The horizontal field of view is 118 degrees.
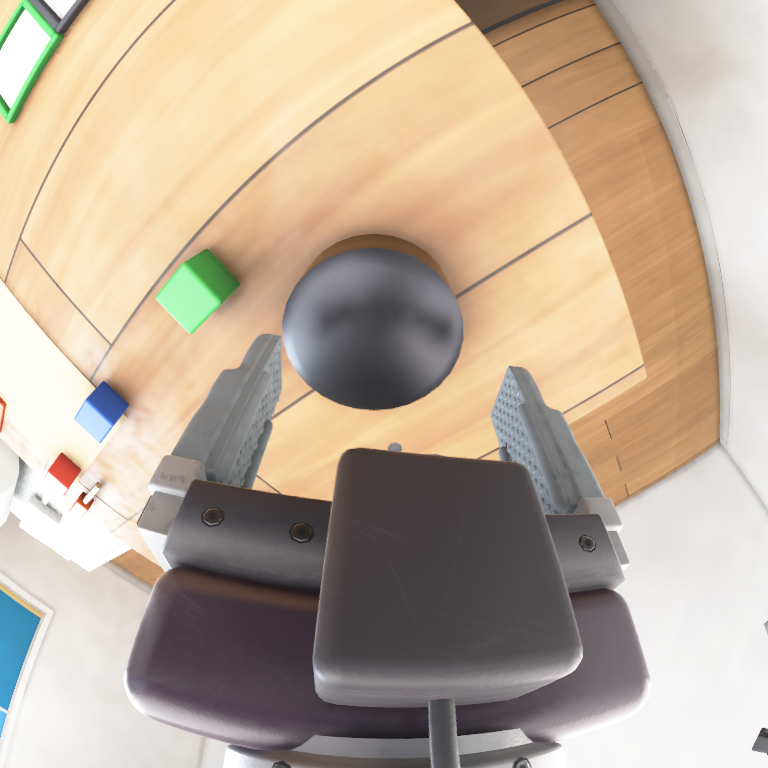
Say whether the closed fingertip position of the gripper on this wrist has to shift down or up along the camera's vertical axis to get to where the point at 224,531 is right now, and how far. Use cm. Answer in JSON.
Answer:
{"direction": "down", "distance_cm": 3.0}

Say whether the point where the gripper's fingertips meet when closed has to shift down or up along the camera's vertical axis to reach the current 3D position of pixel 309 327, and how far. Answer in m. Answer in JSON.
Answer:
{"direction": "up", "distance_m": 0.024}

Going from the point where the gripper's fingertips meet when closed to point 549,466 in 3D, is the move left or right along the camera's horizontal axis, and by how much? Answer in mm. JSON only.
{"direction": "right", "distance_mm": 47}

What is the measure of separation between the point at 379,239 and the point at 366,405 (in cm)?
8.7

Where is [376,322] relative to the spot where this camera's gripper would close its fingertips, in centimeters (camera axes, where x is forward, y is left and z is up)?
(1.4, 0.7, 2.6)

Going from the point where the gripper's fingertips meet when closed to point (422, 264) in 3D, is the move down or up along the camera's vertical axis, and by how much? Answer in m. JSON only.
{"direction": "up", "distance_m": 0.050}

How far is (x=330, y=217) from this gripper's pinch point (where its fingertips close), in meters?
0.091

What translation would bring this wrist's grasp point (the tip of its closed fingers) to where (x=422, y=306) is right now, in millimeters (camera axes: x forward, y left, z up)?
(9, -14, 33)

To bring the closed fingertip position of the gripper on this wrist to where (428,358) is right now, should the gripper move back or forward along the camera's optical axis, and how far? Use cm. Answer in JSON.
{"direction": "forward", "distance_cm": 2.5}

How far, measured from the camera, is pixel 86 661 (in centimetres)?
153.5

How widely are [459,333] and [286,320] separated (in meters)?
0.084

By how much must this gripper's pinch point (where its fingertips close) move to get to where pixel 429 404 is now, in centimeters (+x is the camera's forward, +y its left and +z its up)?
(8.6, -2.6, -1.6)

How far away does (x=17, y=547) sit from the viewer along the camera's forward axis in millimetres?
1565

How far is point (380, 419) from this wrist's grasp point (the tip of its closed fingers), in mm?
98

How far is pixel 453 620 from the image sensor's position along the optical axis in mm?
35

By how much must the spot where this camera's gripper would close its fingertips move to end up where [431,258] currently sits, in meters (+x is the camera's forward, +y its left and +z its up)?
(0.025, -0.021, 0.062)

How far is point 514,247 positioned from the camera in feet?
0.604

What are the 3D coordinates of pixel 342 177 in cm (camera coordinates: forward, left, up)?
(16.6, 2.1, 10.3)

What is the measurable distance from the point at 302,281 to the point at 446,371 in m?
0.084

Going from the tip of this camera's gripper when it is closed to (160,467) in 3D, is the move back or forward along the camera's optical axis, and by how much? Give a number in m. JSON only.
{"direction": "back", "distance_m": 0.078}
